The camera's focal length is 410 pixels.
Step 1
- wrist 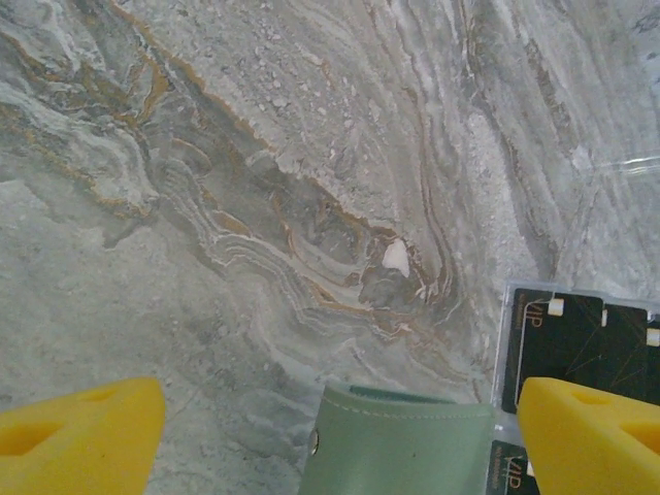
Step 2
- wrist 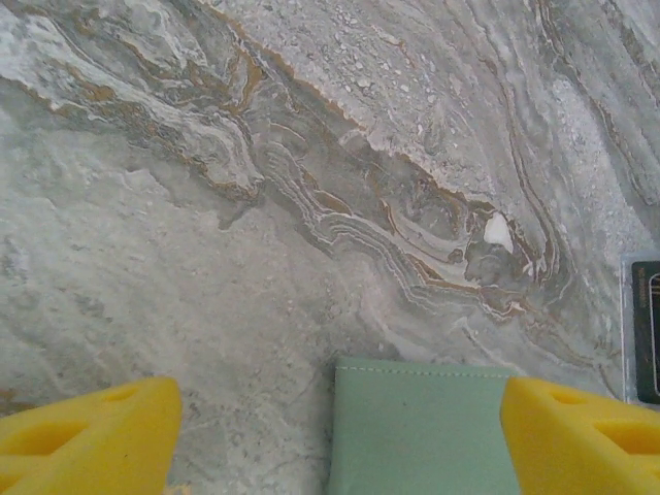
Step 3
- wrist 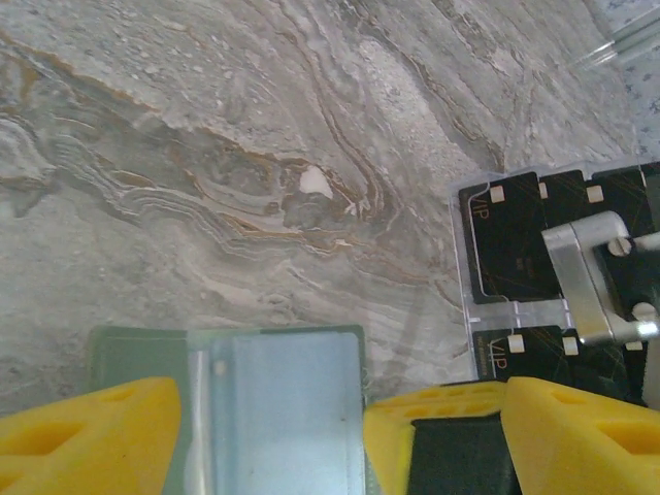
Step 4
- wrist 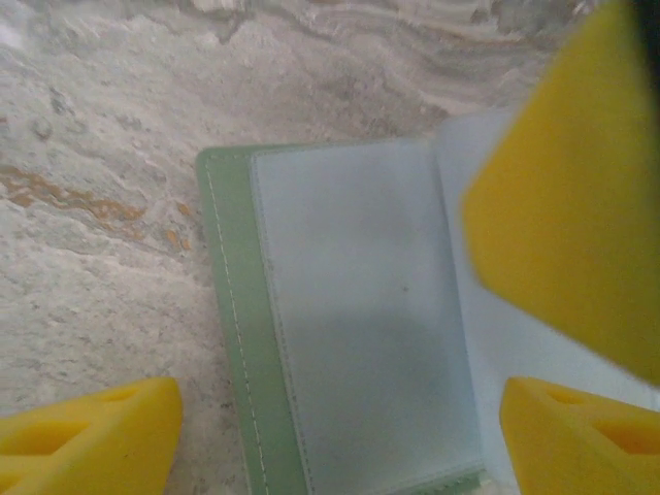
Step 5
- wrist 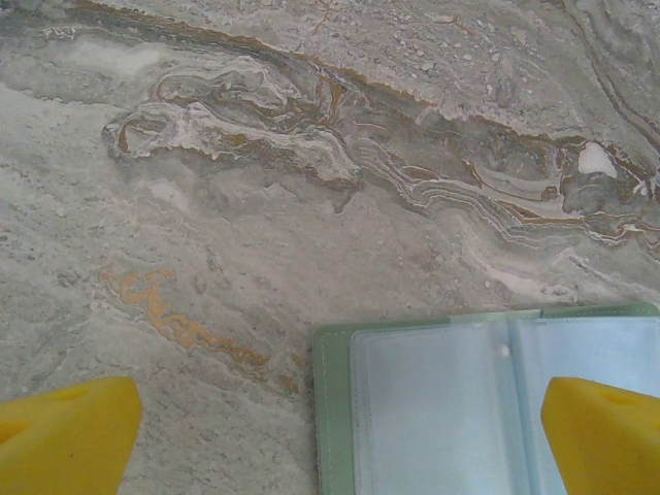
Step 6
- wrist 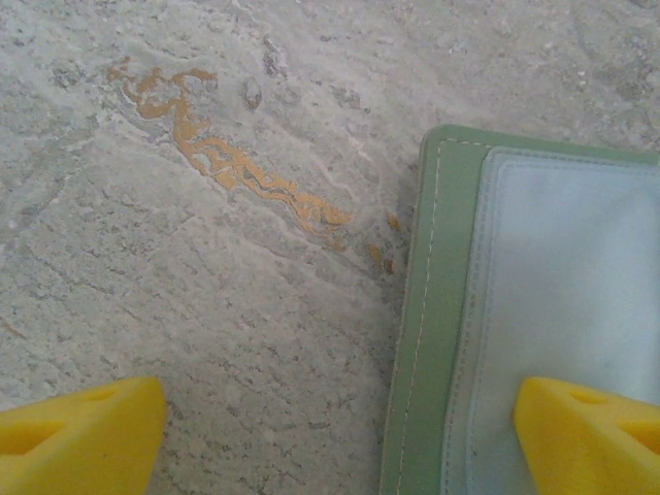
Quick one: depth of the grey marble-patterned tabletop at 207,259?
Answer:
10.0 cm
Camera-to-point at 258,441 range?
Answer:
9.8 cm
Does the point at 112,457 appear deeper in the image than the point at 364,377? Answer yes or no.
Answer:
no
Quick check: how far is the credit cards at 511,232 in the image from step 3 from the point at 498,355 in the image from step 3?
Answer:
8.3 cm
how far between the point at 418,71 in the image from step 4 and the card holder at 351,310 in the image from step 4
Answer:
9.2 cm
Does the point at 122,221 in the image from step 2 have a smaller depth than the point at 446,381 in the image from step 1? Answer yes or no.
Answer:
yes
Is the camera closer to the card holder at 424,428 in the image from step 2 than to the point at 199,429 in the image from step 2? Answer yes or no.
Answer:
no
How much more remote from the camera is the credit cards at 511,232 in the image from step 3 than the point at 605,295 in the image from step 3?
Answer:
15.2 cm
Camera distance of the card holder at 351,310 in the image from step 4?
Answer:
12.3 cm
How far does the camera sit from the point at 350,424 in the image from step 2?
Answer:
13.6 cm
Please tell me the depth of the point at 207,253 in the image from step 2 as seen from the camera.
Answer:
12.6 cm
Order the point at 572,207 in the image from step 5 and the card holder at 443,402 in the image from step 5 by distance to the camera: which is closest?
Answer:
the card holder at 443,402 in the image from step 5
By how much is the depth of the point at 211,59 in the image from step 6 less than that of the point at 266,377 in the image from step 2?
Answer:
2.8 cm
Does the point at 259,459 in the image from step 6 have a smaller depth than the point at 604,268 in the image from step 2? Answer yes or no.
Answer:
yes
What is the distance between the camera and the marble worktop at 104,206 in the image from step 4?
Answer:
11.4 cm
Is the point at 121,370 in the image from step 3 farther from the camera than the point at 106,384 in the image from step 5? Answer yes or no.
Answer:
yes
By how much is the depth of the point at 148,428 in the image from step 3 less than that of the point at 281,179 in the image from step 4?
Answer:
4.8 cm
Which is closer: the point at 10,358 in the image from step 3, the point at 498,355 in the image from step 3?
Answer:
the point at 10,358 in the image from step 3
